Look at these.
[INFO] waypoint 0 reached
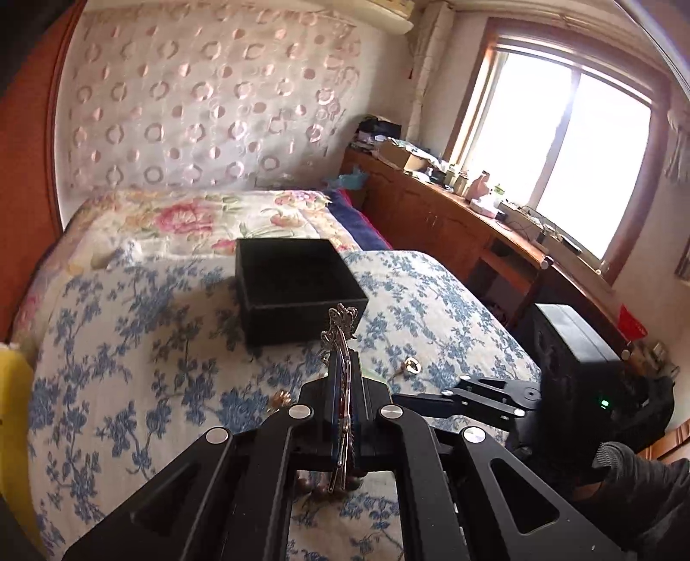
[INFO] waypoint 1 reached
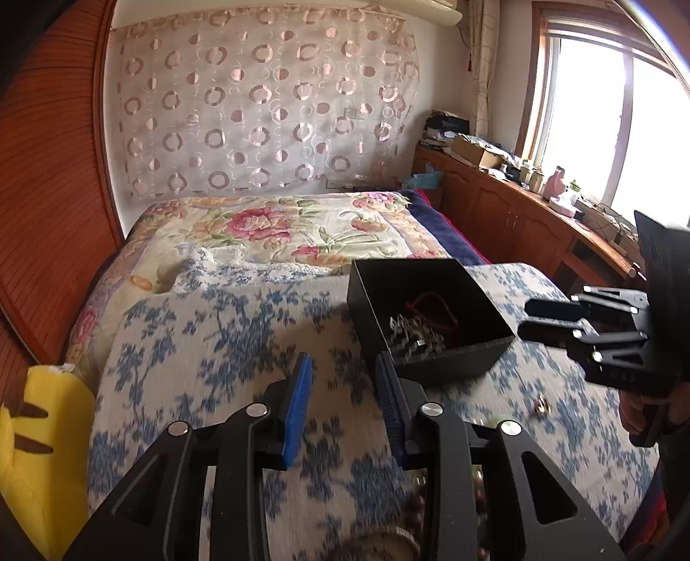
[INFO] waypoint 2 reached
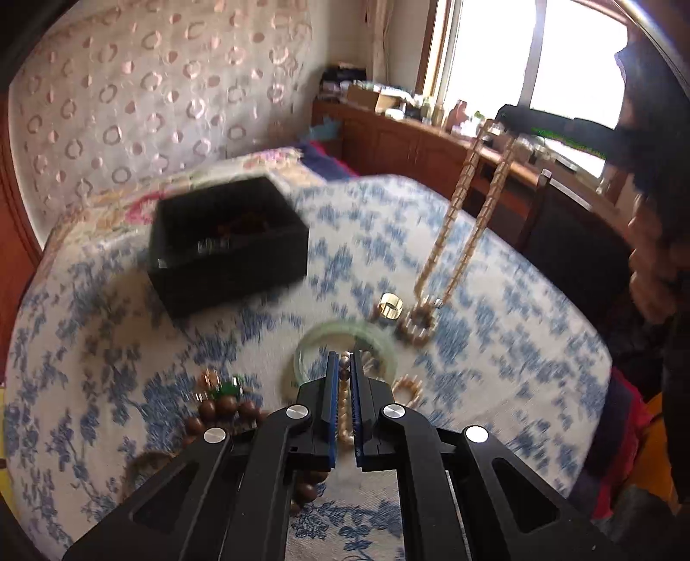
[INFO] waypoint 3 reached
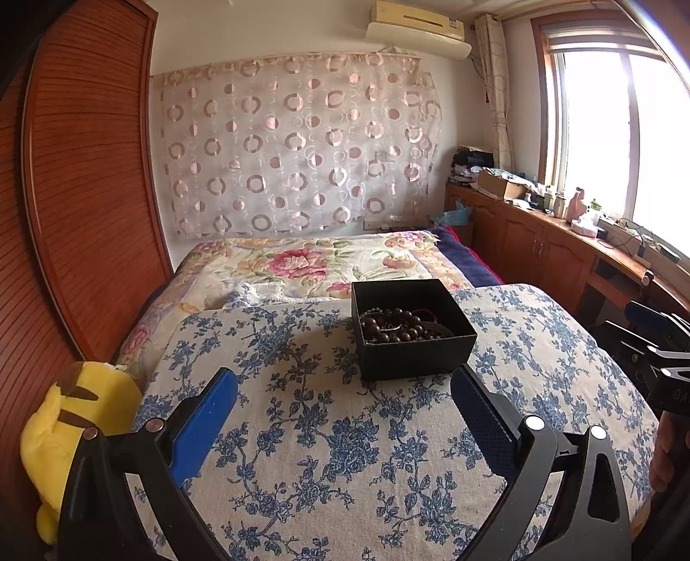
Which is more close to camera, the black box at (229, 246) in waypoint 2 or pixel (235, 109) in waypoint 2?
black box at (229, 246) in waypoint 2
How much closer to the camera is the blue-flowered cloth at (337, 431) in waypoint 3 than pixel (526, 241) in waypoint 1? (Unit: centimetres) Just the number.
98
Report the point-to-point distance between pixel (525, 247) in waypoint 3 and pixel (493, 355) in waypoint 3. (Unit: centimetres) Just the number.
144
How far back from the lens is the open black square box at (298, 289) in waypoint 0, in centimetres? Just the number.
34
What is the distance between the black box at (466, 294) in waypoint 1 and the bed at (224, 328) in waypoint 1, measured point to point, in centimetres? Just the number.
26
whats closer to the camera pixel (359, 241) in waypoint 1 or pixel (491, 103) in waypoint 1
pixel (359, 241) in waypoint 1
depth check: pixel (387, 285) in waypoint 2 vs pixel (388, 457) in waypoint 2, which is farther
pixel (387, 285) in waypoint 2
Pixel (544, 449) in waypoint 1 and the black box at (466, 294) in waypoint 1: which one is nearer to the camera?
pixel (544, 449) in waypoint 1
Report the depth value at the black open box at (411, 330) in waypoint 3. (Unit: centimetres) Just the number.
30
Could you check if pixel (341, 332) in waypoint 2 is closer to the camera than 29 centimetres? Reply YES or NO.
YES
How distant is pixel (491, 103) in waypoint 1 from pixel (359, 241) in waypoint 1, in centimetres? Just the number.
180
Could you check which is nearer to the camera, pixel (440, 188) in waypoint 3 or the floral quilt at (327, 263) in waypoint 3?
floral quilt at (327, 263) in waypoint 3
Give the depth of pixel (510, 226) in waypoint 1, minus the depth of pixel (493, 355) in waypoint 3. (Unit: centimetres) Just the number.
99
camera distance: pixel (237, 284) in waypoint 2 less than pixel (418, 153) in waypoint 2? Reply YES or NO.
YES
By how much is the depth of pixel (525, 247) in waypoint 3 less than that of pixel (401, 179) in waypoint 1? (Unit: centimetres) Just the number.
56
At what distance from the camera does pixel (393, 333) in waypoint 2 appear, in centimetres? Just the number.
21
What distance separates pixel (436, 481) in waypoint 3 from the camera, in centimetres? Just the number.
18
